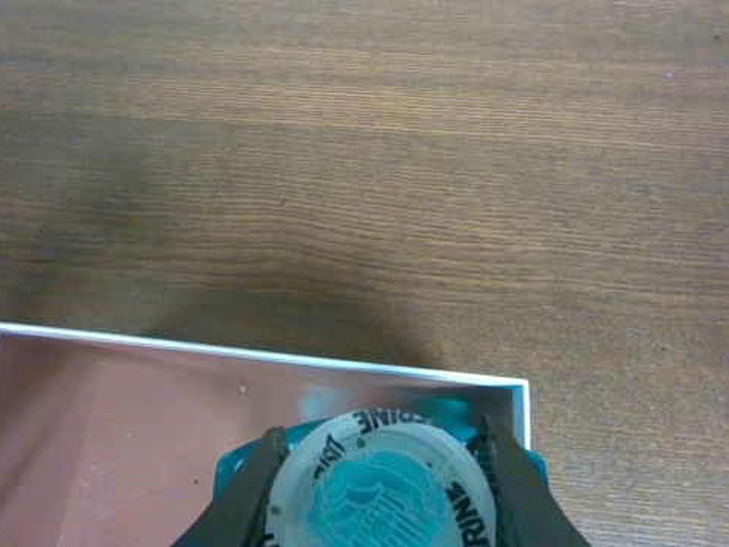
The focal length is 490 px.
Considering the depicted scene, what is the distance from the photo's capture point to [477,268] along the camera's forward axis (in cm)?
27.5

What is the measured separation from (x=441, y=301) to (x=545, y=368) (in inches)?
2.51

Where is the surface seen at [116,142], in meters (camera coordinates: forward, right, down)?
(0.299, -0.153, -0.081)

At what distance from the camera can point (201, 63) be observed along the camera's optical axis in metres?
0.32

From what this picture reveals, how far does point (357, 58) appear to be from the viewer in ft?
1.06

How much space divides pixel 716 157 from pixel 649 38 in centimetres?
9.5

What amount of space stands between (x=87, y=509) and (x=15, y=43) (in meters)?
0.30

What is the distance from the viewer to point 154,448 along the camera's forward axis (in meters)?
0.24

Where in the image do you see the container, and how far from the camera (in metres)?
(237, 353), 0.167 metres

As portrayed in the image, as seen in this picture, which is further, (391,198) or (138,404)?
(391,198)

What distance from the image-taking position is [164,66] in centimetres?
31.8

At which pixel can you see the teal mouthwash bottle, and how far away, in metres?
[374, 502], 0.068 metres

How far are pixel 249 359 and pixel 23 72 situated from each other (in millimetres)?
284

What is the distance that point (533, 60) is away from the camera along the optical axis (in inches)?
12.74

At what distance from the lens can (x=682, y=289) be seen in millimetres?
273

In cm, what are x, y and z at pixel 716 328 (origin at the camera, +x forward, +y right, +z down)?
(26.6, 18.9, 3.0)

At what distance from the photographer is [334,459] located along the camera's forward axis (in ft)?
0.23

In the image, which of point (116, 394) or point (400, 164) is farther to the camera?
point (400, 164)
